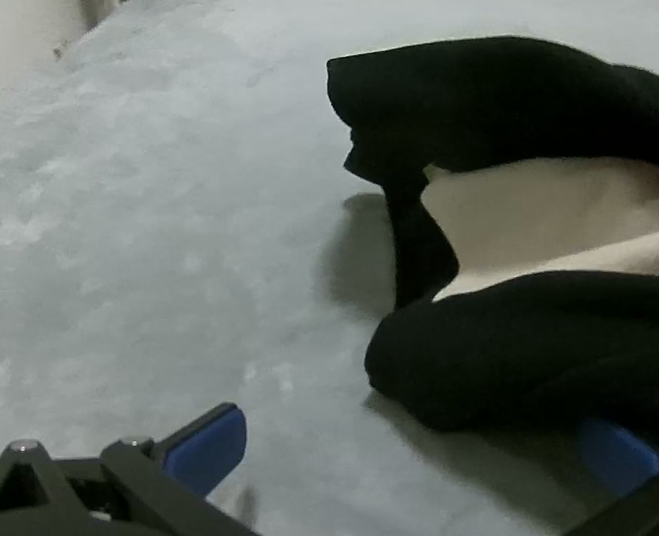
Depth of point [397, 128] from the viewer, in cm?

19

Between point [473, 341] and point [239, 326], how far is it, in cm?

12

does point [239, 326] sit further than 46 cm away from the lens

no

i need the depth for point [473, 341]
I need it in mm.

149

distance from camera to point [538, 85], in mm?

146

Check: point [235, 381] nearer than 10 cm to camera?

no

